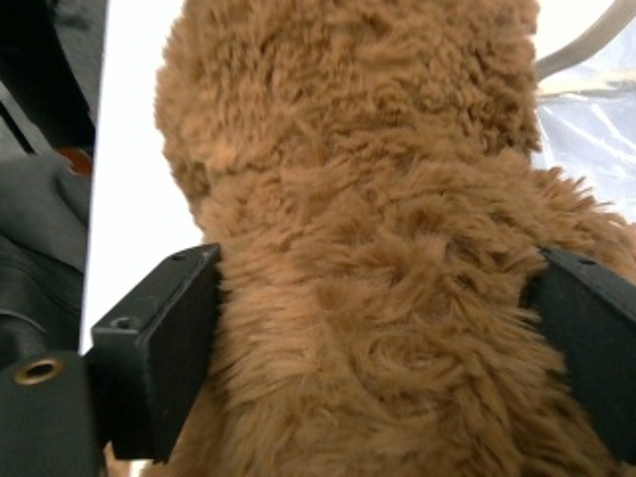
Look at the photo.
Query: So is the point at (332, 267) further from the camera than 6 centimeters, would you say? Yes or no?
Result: yes
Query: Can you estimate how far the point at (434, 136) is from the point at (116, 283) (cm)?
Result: roughly 18 centimeters
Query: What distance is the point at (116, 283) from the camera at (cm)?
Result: Close to 21 centimeters.
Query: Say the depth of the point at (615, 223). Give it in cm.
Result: I'd estimate 10 centimeters.
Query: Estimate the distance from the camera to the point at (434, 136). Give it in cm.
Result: 9 centimeters, roughly.
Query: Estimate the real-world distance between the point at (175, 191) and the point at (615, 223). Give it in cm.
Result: 19 centimeters or so.
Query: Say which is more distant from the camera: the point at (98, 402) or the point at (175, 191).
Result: I think the point at (175, 191).
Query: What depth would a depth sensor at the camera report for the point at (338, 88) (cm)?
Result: Depth: 9 centimeters.
